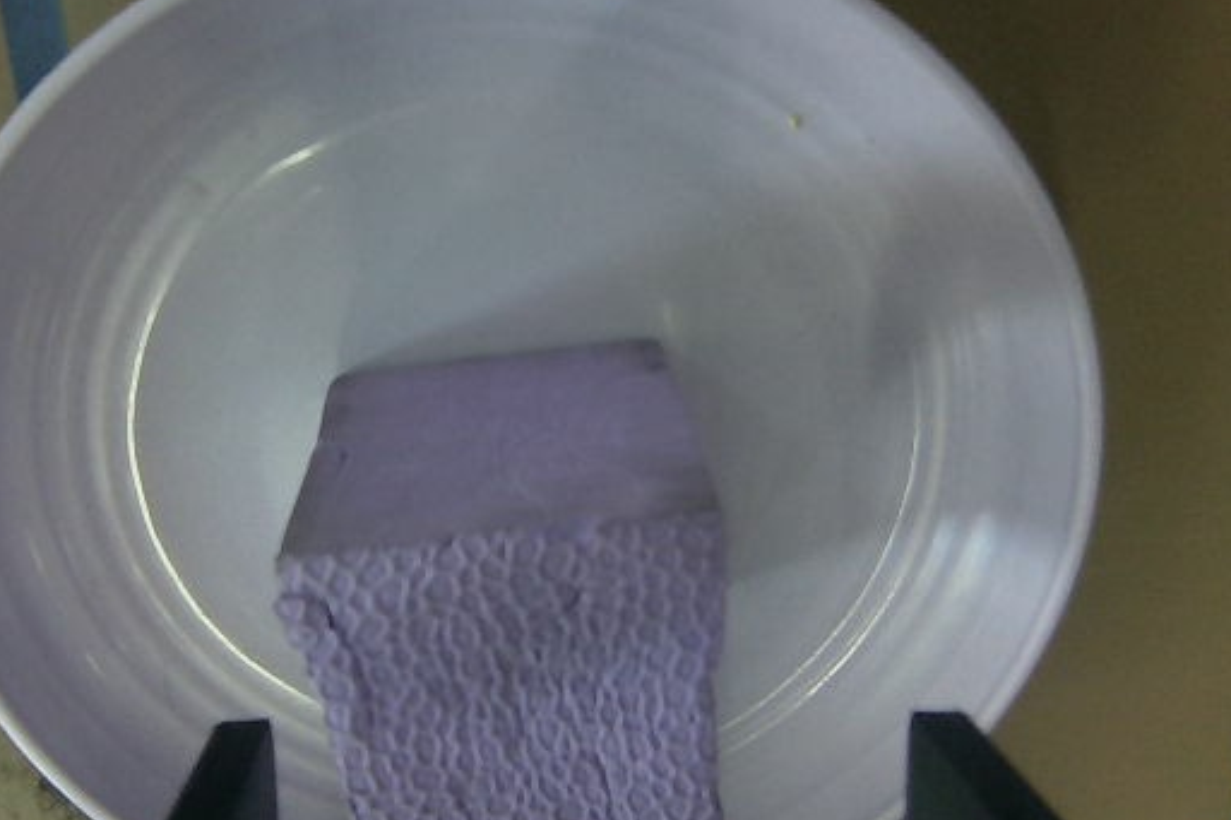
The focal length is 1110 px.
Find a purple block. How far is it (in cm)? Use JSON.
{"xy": [515, 611], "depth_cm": 14.7}
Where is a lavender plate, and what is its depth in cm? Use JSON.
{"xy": [32, 494], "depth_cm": 19.7}
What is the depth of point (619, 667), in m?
0.151
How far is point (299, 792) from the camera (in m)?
0.228
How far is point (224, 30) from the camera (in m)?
0.164
